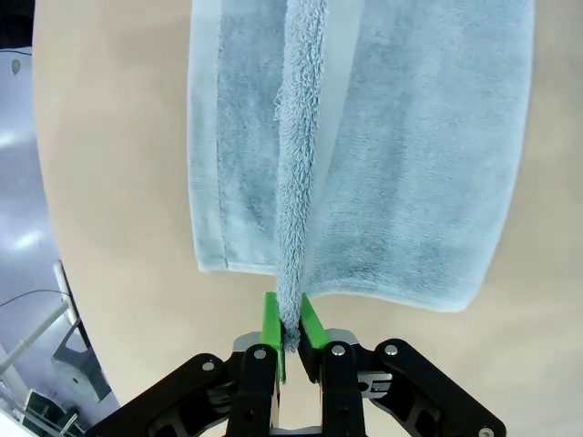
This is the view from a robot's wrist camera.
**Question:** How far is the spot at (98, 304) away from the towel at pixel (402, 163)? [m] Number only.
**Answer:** 0.253

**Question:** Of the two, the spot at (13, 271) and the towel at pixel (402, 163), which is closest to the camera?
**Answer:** towel at pixel (402, 163)

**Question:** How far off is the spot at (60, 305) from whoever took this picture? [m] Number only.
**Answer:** 1.527

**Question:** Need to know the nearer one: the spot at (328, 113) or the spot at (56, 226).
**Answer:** spot at (328, 113)

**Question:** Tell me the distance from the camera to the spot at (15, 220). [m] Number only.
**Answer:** 1.473

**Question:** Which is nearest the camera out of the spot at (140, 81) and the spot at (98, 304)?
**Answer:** spot at (140, 81)

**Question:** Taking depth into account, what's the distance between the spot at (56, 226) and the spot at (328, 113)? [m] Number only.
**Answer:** 0.223

